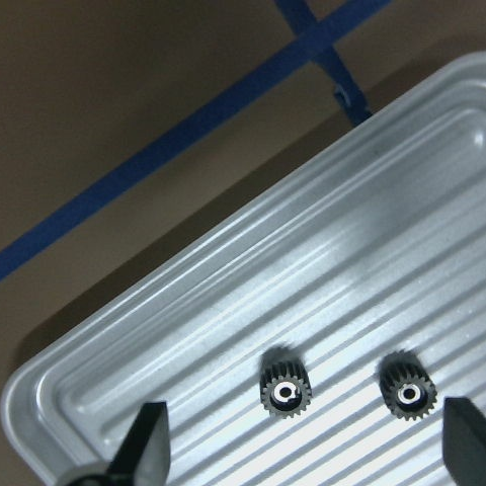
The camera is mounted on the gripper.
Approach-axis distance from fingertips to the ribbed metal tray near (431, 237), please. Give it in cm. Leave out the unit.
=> 3.9
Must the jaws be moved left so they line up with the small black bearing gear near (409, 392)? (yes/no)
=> no
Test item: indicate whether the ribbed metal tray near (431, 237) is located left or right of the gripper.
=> right
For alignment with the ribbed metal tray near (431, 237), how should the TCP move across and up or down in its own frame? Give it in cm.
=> right 5.5, up 5.6
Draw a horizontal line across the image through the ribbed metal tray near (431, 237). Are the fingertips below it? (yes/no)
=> yes
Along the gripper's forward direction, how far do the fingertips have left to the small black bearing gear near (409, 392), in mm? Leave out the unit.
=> 38
